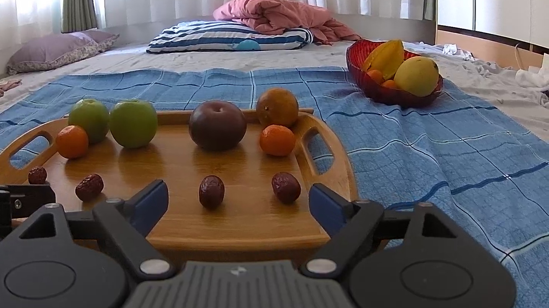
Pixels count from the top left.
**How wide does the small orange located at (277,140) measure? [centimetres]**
I'd put it at 3.6 cm.

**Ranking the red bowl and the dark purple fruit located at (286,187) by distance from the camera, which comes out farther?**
The red bowl.

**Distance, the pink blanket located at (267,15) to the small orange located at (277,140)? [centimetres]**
The distance is about 96.2 cm.

